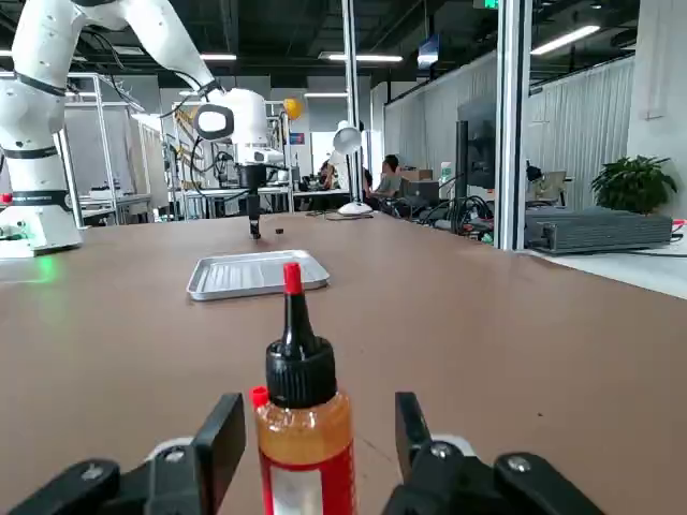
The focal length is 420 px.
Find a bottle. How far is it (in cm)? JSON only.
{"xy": [304, 424], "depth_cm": 12.7}
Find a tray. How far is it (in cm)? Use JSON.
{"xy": [242, 274], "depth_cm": 68.6}
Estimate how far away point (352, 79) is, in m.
1.75
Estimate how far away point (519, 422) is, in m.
0.26
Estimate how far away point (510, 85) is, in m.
0.68
